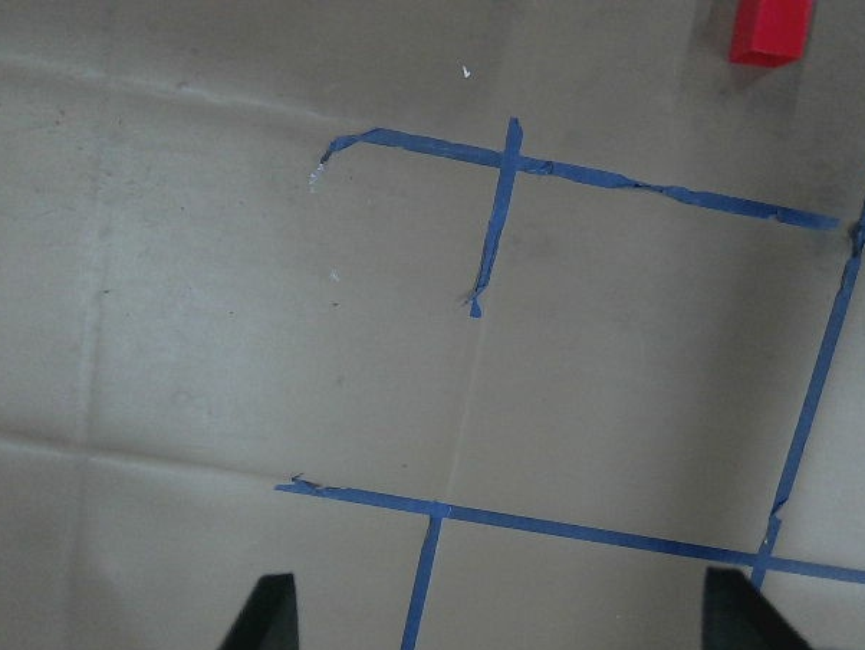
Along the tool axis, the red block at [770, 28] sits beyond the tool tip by 0.248 m.
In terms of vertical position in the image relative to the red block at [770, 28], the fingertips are further down.
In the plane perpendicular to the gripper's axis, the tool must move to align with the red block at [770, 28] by 0.173 m to the right and 0.214 m up.
